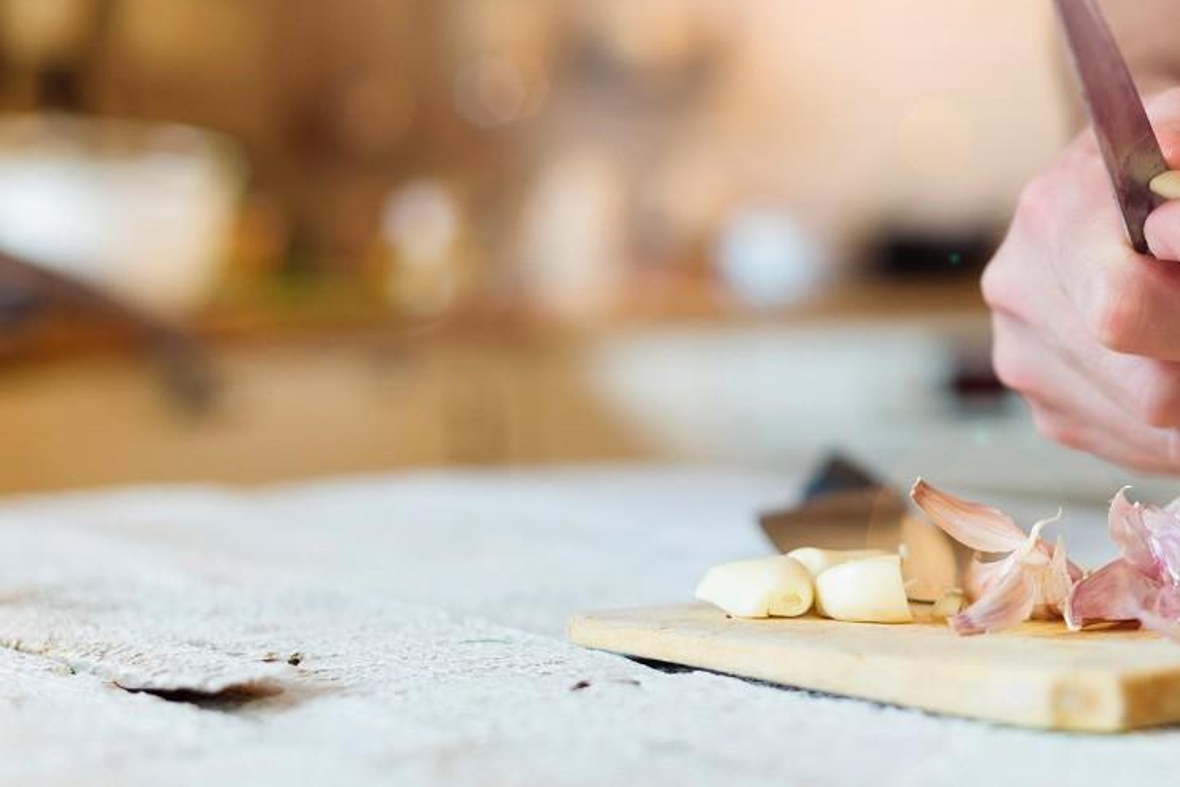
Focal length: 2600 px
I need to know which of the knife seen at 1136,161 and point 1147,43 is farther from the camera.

point 1147,43

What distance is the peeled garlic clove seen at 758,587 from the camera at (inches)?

about 27.5in

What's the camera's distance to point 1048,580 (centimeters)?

about 69.1cm

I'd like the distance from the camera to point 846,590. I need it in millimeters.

about 695mm

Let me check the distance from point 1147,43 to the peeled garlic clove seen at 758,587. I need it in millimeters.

about 286mm

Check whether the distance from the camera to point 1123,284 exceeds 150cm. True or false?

false

